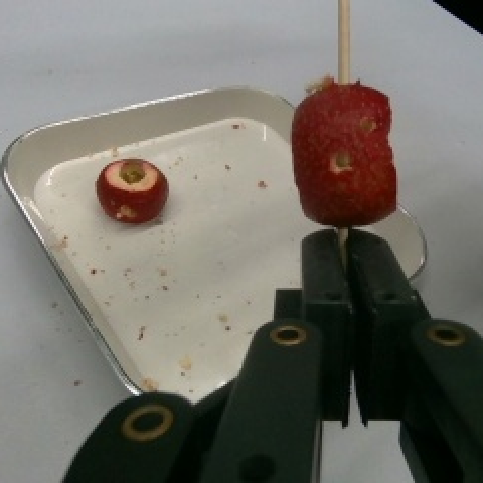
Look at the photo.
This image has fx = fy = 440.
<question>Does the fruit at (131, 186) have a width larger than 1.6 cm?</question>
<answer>Yes</answer>
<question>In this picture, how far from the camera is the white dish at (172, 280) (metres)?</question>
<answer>0.179</answer>
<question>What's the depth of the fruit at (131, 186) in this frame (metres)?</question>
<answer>0.182</answer>
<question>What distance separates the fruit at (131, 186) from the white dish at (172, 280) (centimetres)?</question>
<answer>4.3</answer>
